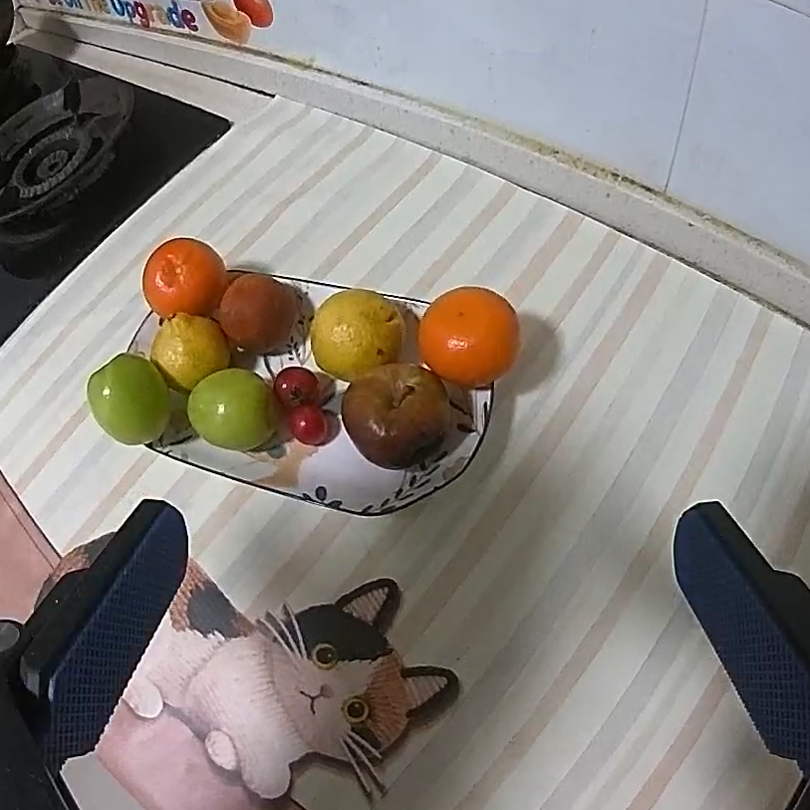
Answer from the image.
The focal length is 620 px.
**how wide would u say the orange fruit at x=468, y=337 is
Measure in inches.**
That'd be about 2.4 in.

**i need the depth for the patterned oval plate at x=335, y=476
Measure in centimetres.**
Looks like 38.5 cm.

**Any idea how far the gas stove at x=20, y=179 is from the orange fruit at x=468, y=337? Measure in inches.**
I get 22.7 in.

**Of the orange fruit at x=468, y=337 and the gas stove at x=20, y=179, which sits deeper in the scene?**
The gas stove lies farther out.

